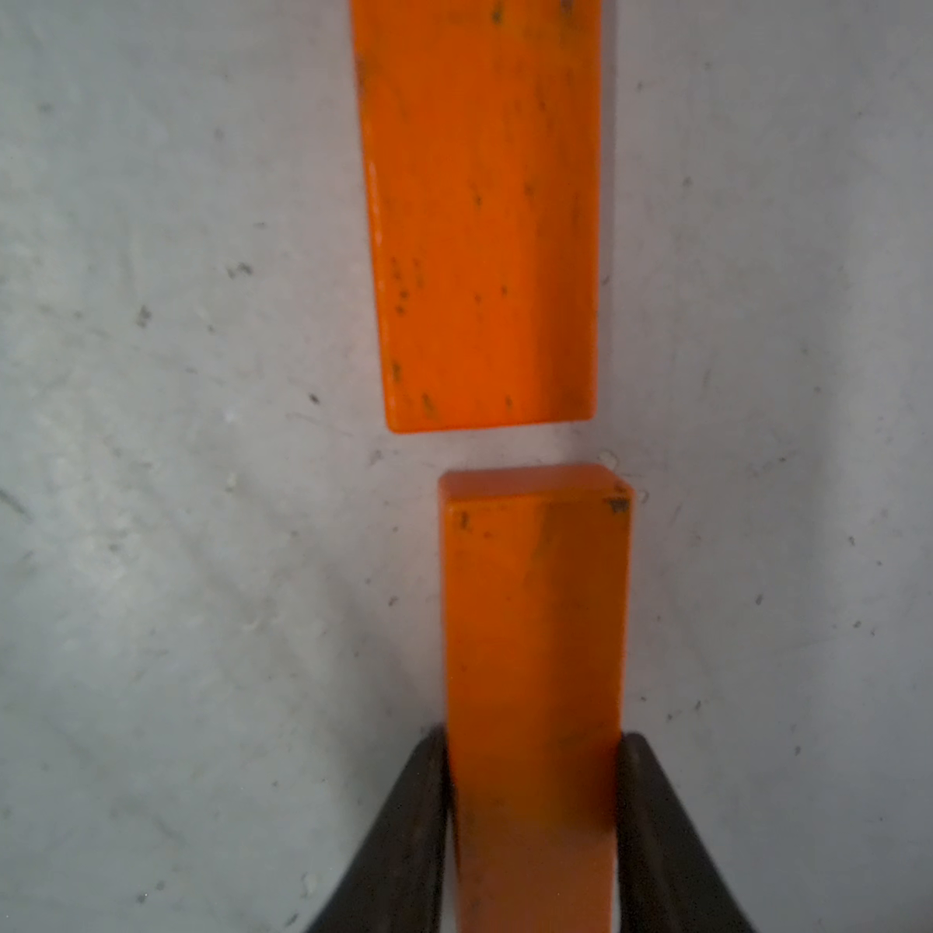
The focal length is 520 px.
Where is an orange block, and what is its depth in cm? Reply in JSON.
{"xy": [538, 522], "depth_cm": 7.4}
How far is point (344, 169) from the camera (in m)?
0.069
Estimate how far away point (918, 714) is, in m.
0.130
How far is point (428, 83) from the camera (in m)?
0.060
